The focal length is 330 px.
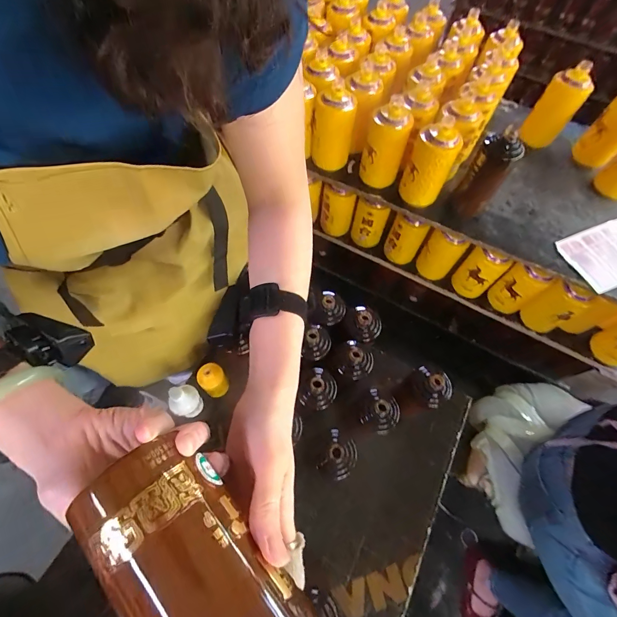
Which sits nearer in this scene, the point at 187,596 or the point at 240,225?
the point at 187,596

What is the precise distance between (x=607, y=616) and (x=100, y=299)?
3.523 feet

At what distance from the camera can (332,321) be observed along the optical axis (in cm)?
70.9

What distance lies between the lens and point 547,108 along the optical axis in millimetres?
825

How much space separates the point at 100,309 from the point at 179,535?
37.1cm

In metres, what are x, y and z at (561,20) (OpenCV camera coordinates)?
(1.195, -1.361, 1.541)

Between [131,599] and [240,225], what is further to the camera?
[240,225]

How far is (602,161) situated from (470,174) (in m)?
0.407

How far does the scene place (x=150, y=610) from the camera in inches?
7.01

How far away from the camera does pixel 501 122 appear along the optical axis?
0.991m

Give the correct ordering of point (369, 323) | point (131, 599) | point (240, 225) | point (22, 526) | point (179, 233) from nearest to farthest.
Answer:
point (131, 599) → point (179, 233) → point (240, 225) → point (369, 323) → point (22, 526)

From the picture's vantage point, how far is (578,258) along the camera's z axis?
767 millimetres

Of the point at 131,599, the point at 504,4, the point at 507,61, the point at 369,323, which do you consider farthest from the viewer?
the point at 504,4

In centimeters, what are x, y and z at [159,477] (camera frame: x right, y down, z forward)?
(-9.0, 10.2, 19.7)

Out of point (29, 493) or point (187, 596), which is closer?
point (187, 596)

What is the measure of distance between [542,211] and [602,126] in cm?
25.1

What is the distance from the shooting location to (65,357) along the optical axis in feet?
0.978

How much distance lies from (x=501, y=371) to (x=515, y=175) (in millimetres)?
623

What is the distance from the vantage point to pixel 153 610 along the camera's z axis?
0.178 meters

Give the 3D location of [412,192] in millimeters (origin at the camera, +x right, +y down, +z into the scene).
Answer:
(237, -267, 747)

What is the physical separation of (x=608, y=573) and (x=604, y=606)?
98mm

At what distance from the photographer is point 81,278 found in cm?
42.5

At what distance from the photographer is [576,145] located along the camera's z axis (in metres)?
0.920
